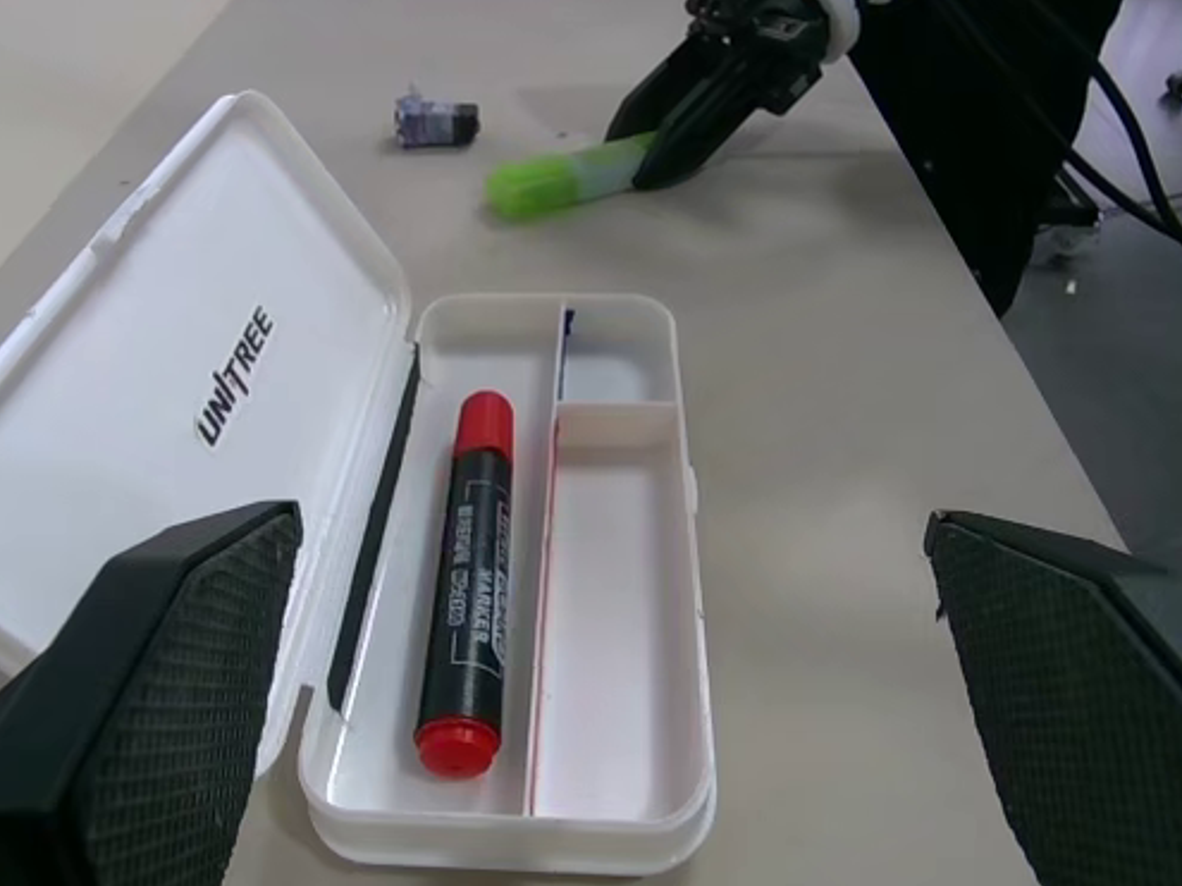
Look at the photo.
Find the distance between the red marker and the camera. Give it in inches. Just the number.
8

Measure the lid at x=211, y=366 to the red marker at x=454, y=724, straight line. Give it in inches. Just the number.
4

how far away is the lid at x=211, y=366 from the camera in this shot
Give it in inches. Just the number.
8

What is the depth value of the green highlighter (inches)? Just the number.
15

